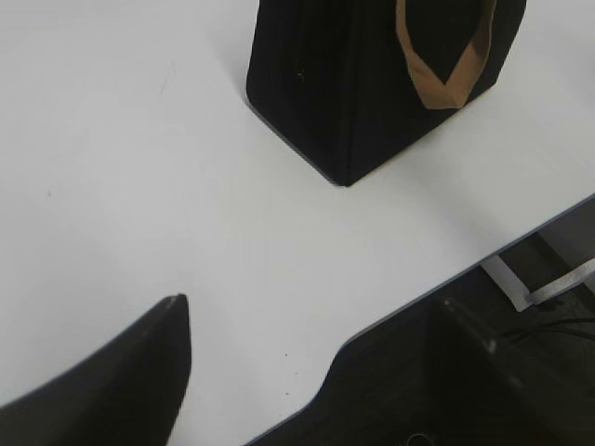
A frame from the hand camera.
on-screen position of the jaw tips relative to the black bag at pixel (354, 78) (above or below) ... Below
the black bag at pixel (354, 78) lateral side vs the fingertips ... Right
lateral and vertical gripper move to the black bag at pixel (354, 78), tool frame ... Right: 0.04 metres / up: 0.04 metres
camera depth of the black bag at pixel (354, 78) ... 0.35 metres
